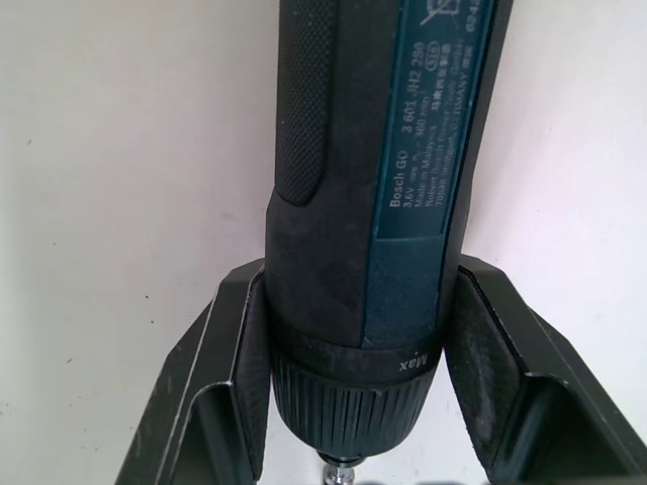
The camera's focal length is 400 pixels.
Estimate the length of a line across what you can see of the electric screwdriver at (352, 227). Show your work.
True size ≈ 3.6 cm
Endpoints: (267, 222), (462, 235)
Apparent size = √((462 - 267)² + (235 - 222)²) = 195 px
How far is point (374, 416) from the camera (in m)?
0.080
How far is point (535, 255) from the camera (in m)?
0.111
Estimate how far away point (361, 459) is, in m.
0.094
